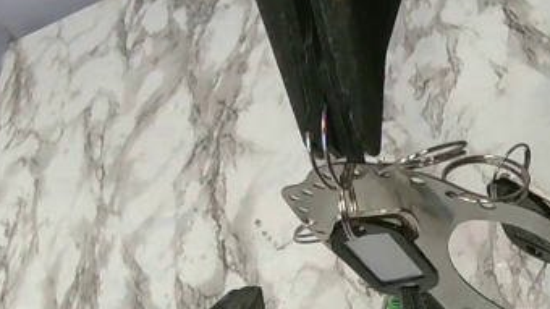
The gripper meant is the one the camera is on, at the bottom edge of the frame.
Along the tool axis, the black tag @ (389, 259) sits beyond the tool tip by 2.9 centimeters.
